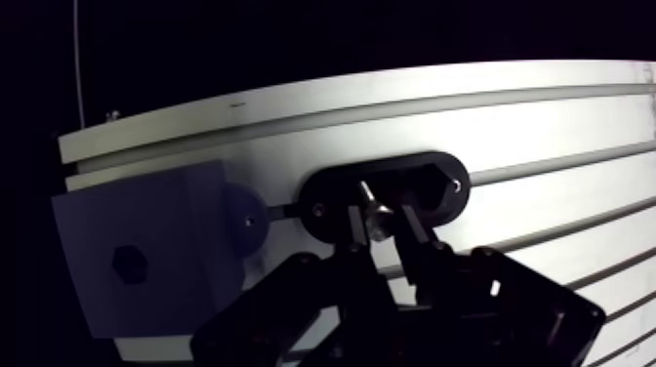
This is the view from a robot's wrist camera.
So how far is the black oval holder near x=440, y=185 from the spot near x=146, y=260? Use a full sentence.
Going straight from the black oval holder near x=440, y=185 to the spot near x=146, y=260 covers 16.5 cm.
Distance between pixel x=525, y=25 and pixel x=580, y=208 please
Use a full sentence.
A straight line from pixel x=525, y=25 to pixel x=580, y=208 would be 13.9 cm long.
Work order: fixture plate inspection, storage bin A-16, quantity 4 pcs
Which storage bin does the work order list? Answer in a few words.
Bin A-16
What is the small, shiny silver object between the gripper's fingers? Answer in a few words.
A metal bolt
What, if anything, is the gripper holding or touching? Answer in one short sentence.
It seems to be holding a small shiny metal bolt.
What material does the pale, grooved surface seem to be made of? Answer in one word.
Metal
